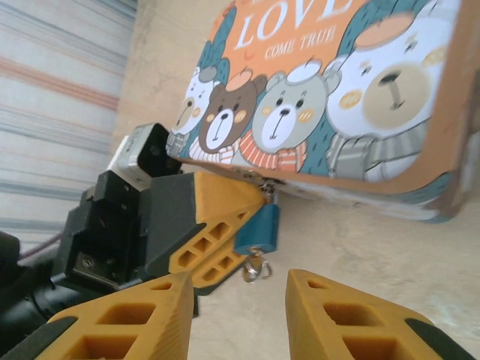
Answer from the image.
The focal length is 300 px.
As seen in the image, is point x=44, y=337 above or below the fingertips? Below.
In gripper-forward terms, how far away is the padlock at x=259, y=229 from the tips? Roughly 5.9 centimeters.
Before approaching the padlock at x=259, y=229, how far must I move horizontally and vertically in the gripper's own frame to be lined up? 1.0 centimeters to the right, then 2.2 centimeters down.
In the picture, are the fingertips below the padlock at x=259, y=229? Yes.
